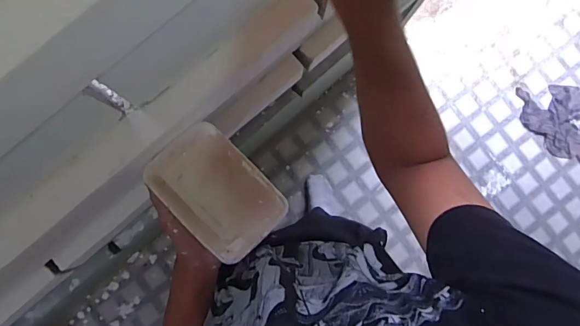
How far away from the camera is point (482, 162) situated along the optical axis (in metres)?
1.659

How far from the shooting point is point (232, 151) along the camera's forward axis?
0.550 m

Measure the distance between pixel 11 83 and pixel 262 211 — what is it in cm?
34.2

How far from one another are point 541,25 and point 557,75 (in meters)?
0.224

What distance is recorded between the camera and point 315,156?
1618 mm

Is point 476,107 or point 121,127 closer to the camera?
point 121,127

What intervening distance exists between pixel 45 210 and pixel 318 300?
0.345 m

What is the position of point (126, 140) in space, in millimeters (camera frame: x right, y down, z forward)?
(-205, -29, 518)

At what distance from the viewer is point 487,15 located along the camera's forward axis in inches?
68.33

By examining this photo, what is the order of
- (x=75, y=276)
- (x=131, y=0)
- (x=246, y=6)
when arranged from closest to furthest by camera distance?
1. (x=131, y=0)
2. (x=246, y=6)
3. (x=75, y=276)

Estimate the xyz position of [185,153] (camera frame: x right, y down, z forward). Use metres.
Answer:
(-0.141, -0.013, 0.554)

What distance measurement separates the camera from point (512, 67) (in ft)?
5.603

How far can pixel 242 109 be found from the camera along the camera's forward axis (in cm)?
79.9

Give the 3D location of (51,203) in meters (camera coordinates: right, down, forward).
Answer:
(-0.289, 0.050, 0.501)

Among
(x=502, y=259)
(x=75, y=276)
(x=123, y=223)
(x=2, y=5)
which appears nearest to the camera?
(x=2, y=5)

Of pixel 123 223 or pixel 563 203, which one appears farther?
pixel 563 203

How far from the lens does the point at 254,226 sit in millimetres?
551

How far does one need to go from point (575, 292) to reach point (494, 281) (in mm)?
48

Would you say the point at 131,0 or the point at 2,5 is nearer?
the point at 2,5

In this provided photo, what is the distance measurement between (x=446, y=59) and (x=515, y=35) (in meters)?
0.315

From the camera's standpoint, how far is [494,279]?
0.975ft

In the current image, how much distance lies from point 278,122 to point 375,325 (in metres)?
1.291

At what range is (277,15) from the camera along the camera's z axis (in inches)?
20.94
